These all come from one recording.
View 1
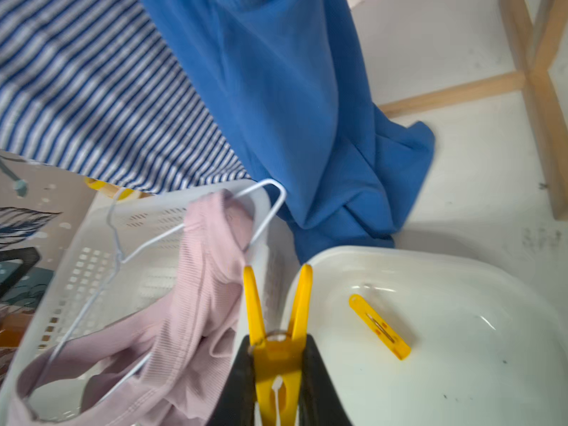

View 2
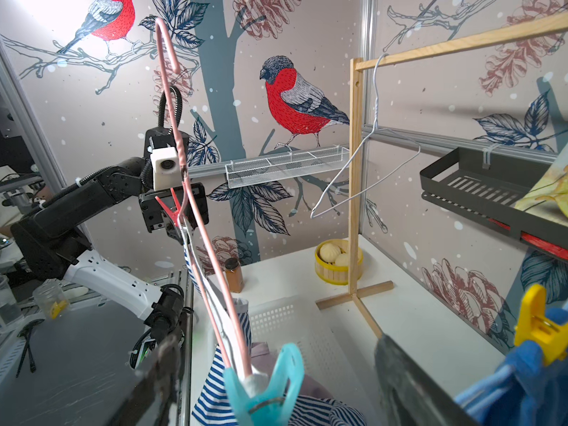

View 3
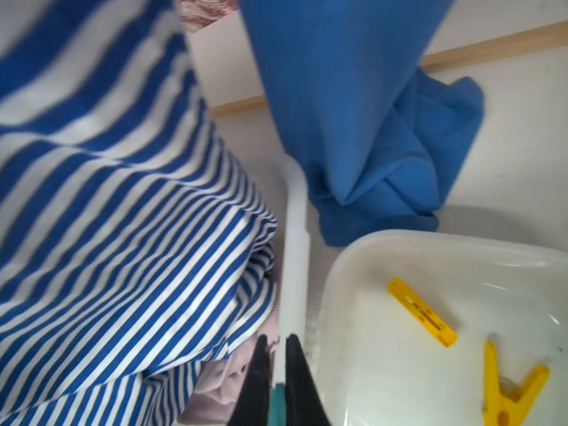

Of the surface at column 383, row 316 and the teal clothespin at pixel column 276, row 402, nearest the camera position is the teal clothespin at pixel column 276, row 402.
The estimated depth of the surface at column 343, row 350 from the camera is 21.0 centimeters.
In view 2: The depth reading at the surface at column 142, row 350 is 62.7 centimeters.
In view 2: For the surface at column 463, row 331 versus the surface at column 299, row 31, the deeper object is the surface at column 299, row 31.
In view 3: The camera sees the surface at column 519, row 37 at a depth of 22.3 centimeters.
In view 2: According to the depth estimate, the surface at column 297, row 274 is 86.7 centimeters from the camera.
